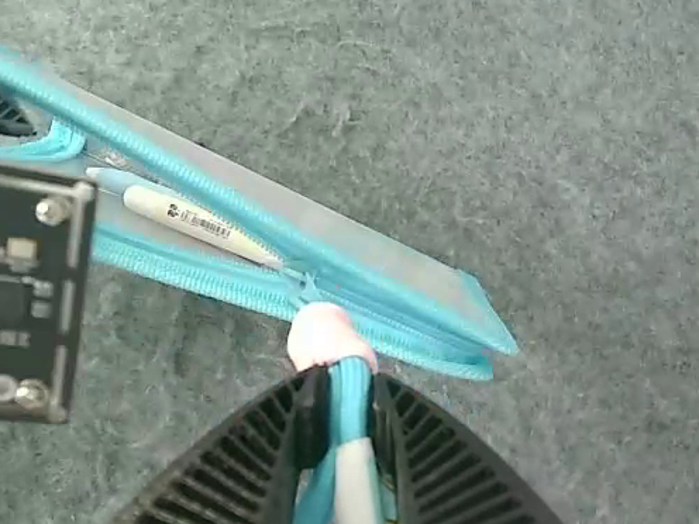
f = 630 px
> Along the viewing direction, how far away is the white pen at column 360, row 516?
10.8 cm
> Measure how far the white pen at column 360, row 516 and pixel column 402, row 154 are from each other.
24.6 cm
> From where this photo was taken, how far away is pixel column 539, row 473?
31.2 cm
